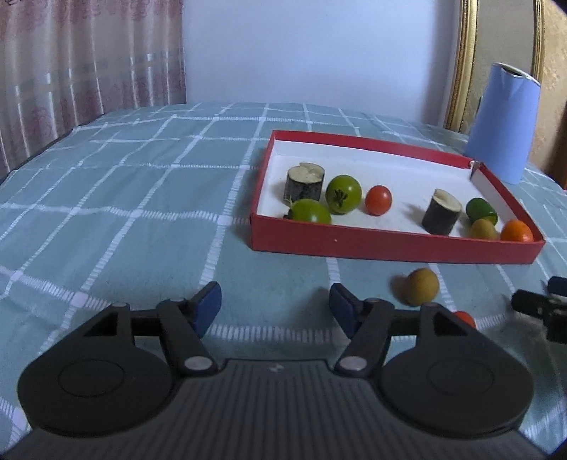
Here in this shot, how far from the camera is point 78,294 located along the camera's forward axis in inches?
5.82

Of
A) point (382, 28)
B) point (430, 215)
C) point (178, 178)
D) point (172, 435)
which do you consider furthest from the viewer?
point (382, 28)

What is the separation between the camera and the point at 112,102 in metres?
0.800

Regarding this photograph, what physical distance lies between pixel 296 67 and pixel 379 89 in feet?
1.170

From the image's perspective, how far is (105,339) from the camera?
2.41 inches

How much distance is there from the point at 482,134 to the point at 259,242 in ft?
1.644

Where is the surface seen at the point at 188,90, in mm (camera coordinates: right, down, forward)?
(-448, -682, 1174)

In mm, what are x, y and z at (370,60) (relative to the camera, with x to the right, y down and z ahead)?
(378, -655, 863)

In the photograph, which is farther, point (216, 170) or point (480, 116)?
point (480, 116)

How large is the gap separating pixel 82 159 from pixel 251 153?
0.284 meters

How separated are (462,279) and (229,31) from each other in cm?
124.5

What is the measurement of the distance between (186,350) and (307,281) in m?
0.123

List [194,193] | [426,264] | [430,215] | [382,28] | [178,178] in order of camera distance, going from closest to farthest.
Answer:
[426,264]
[430,215]
[194,193]
[178,178]
[382,28]

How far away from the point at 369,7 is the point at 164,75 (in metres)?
0.991

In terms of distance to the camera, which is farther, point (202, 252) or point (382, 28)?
point (382, 28)

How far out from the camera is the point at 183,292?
0.536ft

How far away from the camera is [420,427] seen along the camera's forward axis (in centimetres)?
3.5

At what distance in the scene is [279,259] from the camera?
0.636 ft

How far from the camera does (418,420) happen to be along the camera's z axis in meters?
0.036

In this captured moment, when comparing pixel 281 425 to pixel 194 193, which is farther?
pixel 194 193

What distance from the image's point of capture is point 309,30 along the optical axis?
2.830 feet

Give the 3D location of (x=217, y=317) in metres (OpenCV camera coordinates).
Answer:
(-0.036, 0.057, 0.151)

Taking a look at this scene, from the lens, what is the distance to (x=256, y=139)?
0.391m
